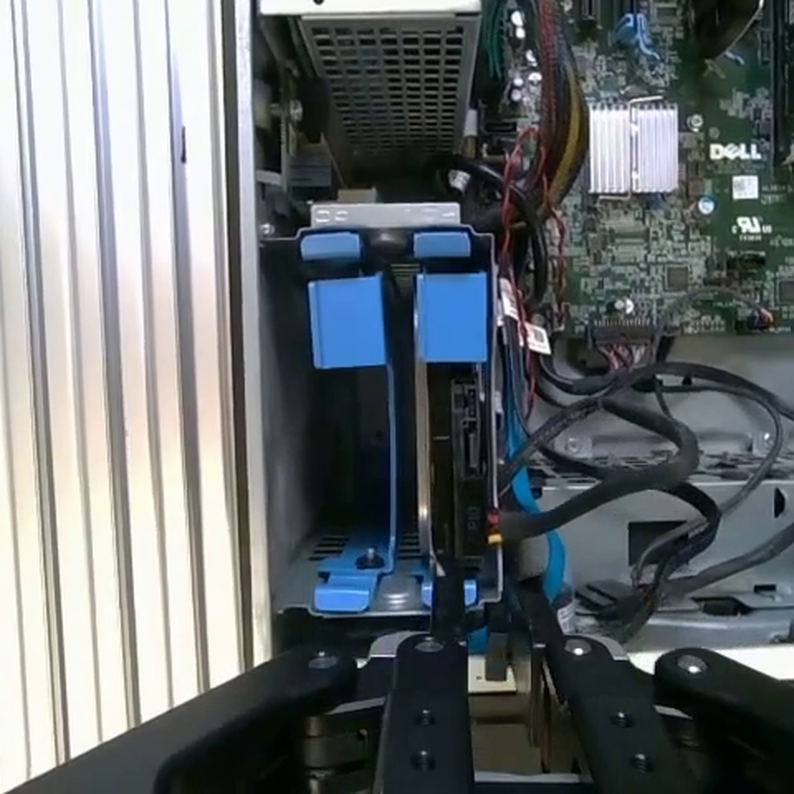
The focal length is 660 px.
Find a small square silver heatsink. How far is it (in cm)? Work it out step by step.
Location: (632, 136)
Edges: (634, 103), (634, 192)
Apparent size = 192 - 103 = 89 px
Actual size ≈ 4.4 cm
Distance from the camera = focal length × actual size / apparent size = 660 × 4.4 / 89 = 32.6 cm
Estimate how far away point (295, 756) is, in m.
0.09
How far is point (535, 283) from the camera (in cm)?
28.6
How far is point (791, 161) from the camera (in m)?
0.32
